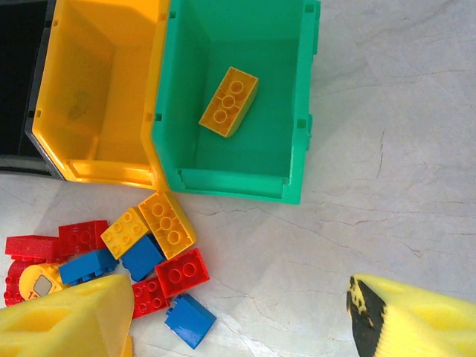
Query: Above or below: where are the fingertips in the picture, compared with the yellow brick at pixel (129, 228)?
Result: Below.
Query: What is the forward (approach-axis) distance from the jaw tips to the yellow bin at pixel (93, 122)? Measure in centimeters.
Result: 25 cm.
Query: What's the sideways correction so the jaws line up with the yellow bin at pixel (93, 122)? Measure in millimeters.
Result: 159 mm left.
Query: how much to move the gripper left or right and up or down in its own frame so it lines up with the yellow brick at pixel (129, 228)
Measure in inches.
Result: 4 in left; 4 in down.
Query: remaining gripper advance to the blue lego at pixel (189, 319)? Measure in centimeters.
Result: 12 cm.
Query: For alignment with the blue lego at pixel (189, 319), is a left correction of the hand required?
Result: Yes.
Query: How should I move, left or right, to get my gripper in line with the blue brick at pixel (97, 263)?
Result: Left.
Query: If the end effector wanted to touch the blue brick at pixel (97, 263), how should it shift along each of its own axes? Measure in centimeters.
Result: 14 cm left; 13 cm down; 15 cm forward.
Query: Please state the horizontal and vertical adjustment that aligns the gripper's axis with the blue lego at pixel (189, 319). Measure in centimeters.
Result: 5 cm left; 17 cm down.
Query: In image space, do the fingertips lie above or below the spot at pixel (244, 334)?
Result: Above.
